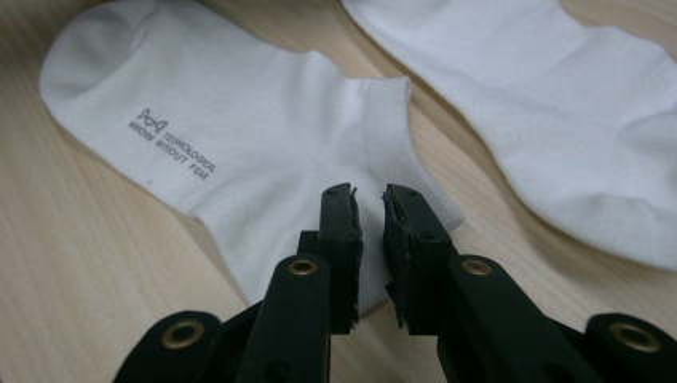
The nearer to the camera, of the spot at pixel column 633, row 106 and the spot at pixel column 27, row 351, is the spot at pixel column 27, row 351.
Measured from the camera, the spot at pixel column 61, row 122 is 14.1 centimetres away.
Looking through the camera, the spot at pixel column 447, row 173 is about 12.4 centimetres away.
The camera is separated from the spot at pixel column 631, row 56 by 14.2 centimetres.
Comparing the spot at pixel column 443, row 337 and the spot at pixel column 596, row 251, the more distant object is the spot at pixel column 596, row 251.
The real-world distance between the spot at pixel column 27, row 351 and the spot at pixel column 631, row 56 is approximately 24.3 centimetres.
